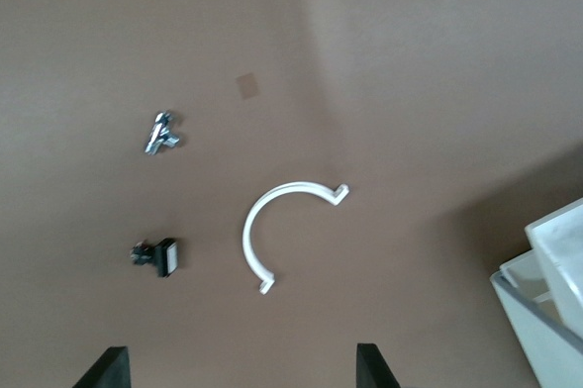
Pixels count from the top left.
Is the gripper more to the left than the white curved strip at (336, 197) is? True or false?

True

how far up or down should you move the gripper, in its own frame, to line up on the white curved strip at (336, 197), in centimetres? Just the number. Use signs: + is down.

-4.3

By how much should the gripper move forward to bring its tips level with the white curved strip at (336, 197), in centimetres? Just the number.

38.1

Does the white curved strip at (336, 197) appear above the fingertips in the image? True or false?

True

